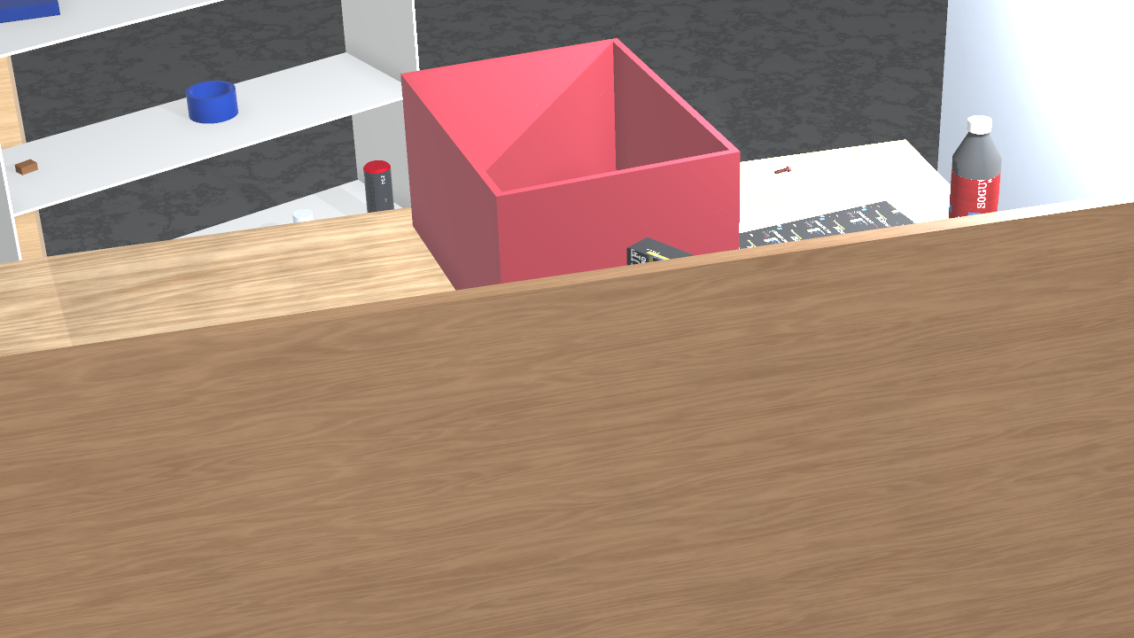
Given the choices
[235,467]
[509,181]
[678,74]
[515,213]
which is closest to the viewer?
[235,467]

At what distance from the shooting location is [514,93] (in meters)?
2.621

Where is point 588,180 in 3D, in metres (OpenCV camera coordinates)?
(0.025, -0.158, 2.263)

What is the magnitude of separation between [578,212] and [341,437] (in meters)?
0.604

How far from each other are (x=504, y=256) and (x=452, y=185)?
18.5 cm

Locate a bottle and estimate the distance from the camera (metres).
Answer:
(975, 171), 2.494 metres

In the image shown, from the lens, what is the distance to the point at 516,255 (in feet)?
7.465

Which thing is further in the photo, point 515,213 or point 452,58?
point 452,58

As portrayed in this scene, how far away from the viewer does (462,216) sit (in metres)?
2.396

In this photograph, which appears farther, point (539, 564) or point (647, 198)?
point (647, 198)

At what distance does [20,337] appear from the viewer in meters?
2.437

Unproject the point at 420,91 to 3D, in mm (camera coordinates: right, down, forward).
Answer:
(-186, -288, 2507)

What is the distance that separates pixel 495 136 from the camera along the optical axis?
2.640 m

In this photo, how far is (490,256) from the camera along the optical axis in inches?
90.89

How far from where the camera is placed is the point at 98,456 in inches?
67.38

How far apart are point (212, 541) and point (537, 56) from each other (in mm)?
1030

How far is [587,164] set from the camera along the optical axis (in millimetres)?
2708

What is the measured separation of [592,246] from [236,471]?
2.220 ft
